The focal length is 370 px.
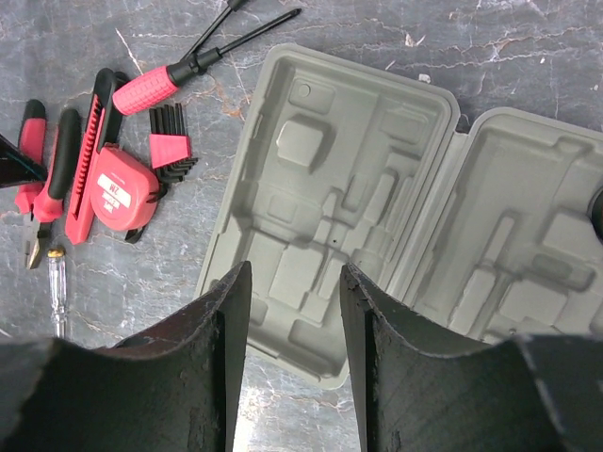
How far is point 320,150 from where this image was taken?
23.9cm

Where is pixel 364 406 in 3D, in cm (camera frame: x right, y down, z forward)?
(1.6, 4.5, 9.2)

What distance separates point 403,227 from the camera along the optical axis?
0.223 m

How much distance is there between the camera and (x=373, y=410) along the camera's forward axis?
8.2 centimetres

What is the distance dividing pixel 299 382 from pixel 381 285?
0.352 feet

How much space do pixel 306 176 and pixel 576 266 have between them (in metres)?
0.169

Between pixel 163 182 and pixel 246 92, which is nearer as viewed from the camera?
pixel 246 92

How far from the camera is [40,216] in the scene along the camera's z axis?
33.9 cm

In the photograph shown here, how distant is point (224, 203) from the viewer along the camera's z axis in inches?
10.00

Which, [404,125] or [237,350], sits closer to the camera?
[237,350]

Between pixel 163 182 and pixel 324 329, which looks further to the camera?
pixel 163 182

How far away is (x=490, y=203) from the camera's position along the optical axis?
222 millimetres

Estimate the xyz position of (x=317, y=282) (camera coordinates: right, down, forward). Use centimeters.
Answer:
(1.1, 3.7, 24.7)

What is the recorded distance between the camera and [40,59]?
0.343m

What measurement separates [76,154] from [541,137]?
35.9cm

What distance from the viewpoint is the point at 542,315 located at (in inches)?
8.40

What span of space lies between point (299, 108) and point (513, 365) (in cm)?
23.4

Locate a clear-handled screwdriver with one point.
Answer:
(57,292)
